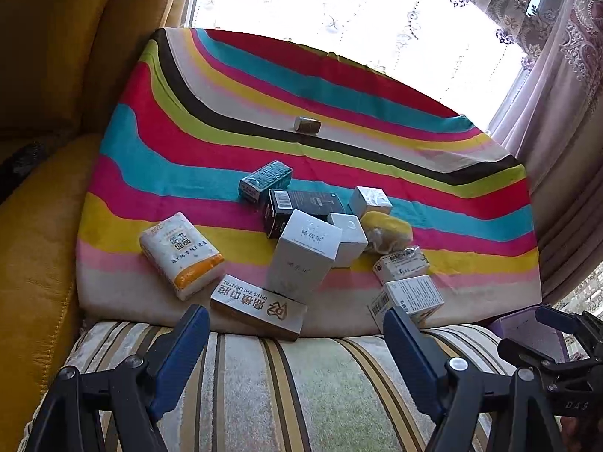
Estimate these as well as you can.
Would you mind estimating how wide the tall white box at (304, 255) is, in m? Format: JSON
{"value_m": 0.04}
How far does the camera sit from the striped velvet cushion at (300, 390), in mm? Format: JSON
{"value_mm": 140}
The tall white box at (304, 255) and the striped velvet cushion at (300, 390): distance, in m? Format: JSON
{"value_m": 0.09}
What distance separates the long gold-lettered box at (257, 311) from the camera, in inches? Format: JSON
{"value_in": 8}
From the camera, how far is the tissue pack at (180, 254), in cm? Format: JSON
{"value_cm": 21}
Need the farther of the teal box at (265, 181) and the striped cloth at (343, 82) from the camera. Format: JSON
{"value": "striped cloth"}
